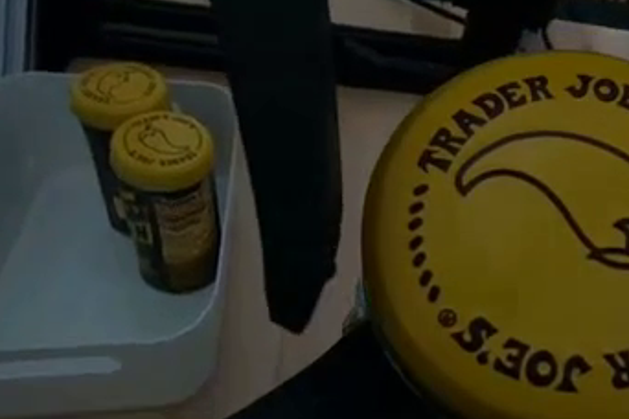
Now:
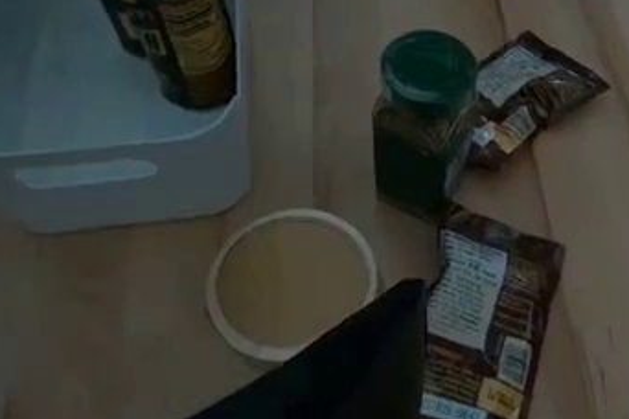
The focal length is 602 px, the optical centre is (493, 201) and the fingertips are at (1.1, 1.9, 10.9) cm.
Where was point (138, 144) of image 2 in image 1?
[109, 344]
